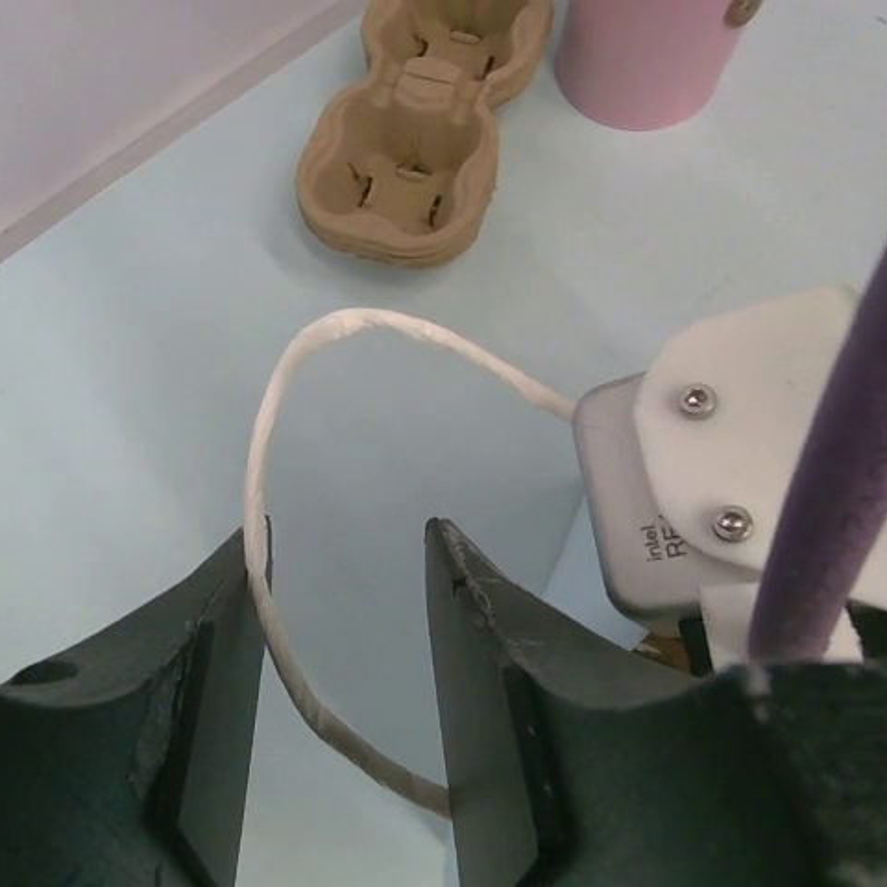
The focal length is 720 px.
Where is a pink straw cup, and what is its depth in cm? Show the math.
Location: (640, 63)
Endpoints: (557, 65), (725, 65)
Size in the image = 725 - 557 = 168 px
Actual size ≈ 9.9 cm
Distance = focal length · actual size / size in the image = 720 · 9.9 / 168 = 42.4 cm
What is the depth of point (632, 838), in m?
0.048
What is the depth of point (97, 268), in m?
0.475
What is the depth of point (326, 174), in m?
0.408
